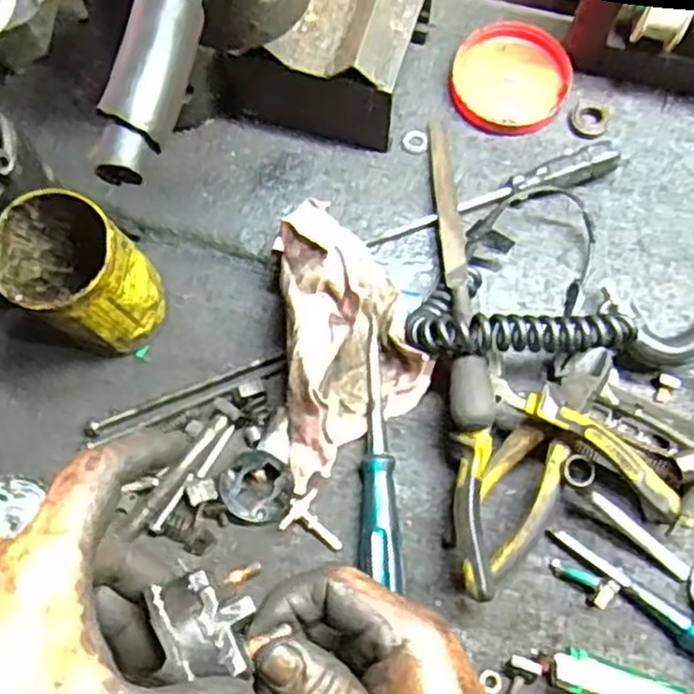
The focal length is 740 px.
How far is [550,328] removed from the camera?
0.458 m

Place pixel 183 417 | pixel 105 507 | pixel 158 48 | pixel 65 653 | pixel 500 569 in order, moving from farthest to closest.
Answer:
pixel 183 417
pixel 500 569
pixel 158 48
pixel 105 507
pixel 65 653

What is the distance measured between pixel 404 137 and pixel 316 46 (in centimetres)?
9.8

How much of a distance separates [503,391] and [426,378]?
2.18 inches

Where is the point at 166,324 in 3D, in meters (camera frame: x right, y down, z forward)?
(-0.129, -0.016, 0.527)

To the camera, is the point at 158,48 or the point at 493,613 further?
the point at 493,613

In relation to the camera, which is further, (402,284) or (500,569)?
(402,284)

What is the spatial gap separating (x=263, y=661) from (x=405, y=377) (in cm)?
24.4

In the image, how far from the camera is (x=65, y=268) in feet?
1.619

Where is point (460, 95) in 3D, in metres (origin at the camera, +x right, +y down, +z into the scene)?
(0.086, -0.191, 0.560)

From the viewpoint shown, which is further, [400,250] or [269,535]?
[400,250]

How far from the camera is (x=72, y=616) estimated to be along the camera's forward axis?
24.5 centimetres

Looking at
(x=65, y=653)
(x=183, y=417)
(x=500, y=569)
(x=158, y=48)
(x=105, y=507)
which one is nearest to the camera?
(x=65, y=653)

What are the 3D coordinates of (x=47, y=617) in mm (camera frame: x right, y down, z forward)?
(-98, 88, 241)

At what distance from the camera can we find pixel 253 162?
560mm

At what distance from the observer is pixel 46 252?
479mm

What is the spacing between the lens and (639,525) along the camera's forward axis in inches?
18.32

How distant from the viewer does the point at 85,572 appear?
0.254m

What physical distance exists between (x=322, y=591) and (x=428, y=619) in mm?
44

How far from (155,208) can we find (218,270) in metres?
0.071

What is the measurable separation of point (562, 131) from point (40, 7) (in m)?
0.366

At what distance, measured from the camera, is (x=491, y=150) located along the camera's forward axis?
0.558m

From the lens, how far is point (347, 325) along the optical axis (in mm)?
459
